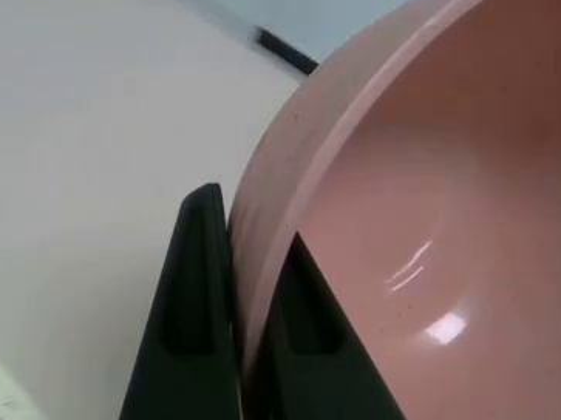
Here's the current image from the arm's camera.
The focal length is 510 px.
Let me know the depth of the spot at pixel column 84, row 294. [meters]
Measured from the camera, the spot at pixel column 84, row 294 is 0.396m away.
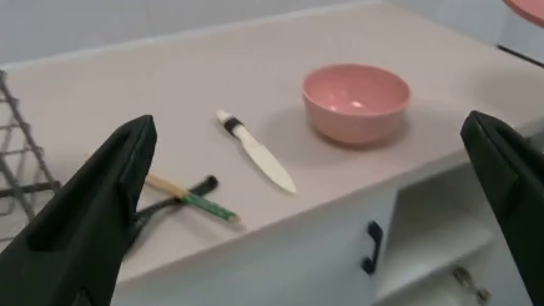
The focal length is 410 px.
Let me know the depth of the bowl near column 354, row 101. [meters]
Measured from the camera, the bowl near column 354, row 101 is 0.622m away.
